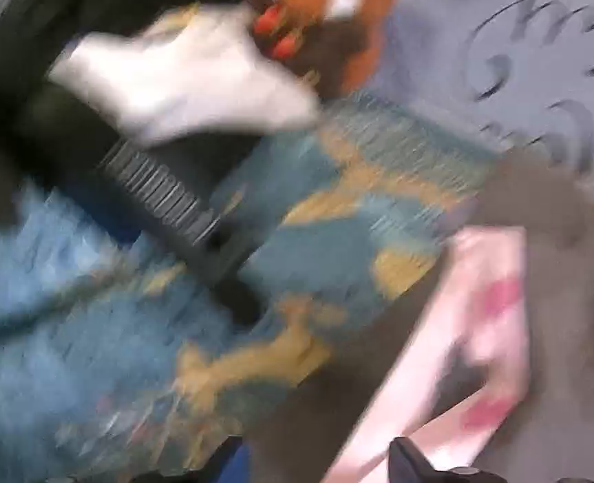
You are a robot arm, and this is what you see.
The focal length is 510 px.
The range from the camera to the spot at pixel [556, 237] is 232 mm.
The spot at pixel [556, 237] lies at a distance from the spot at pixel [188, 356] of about 201 mm.
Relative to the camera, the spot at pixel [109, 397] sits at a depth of 232 mm.
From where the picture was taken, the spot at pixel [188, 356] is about 259 mm away.
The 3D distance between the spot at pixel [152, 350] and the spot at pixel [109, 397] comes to 39 mm.
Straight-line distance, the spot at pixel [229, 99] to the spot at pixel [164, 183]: 324 mm.
